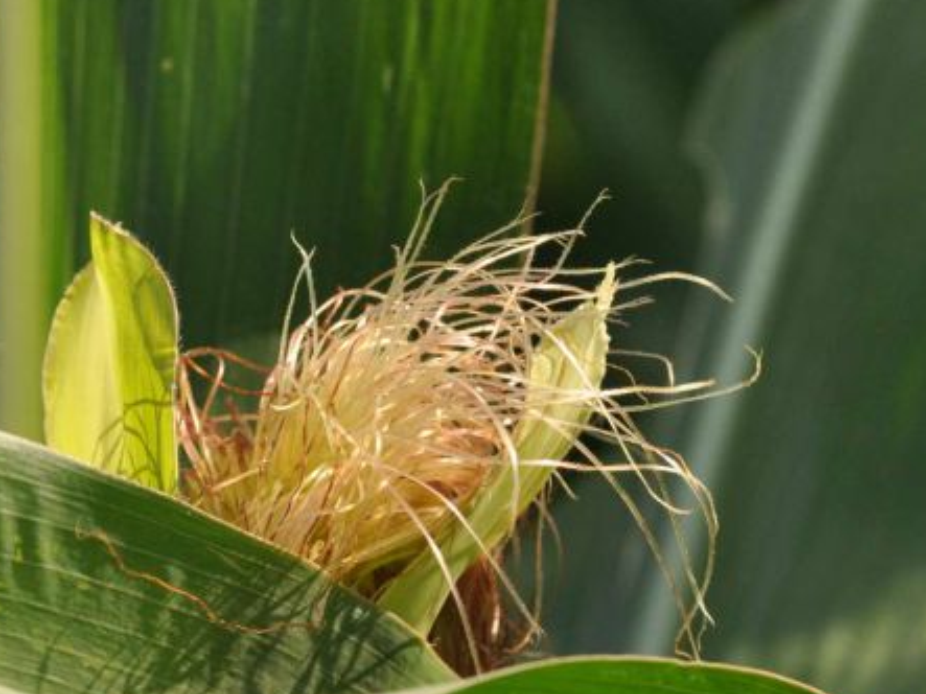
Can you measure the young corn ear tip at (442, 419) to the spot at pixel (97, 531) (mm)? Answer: 67 millimetres
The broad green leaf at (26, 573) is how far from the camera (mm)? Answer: 398 millimetres
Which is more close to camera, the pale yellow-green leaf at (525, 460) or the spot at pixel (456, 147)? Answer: The pale yellow-green leaf at (525, 460)
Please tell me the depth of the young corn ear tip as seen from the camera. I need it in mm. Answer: 446 millimetres
